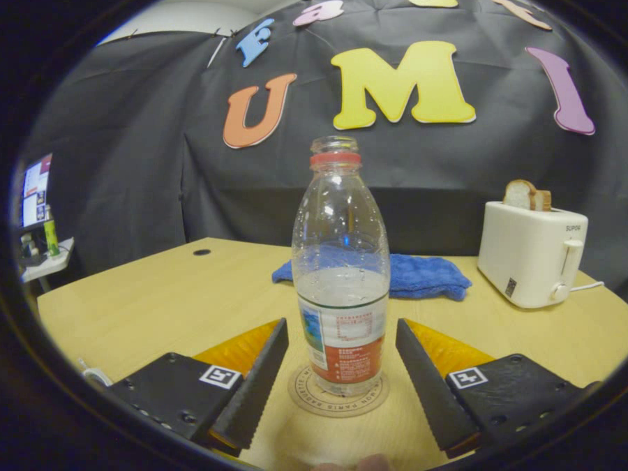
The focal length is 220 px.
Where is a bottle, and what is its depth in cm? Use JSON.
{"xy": [340, 245], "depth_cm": 11.5}
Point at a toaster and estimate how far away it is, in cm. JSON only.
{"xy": [533, 239], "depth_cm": 22.9}
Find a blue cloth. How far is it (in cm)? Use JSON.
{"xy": [428, 278], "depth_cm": 36.0}
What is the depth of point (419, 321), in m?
0.27
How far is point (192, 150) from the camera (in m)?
0.77
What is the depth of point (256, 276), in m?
0.42
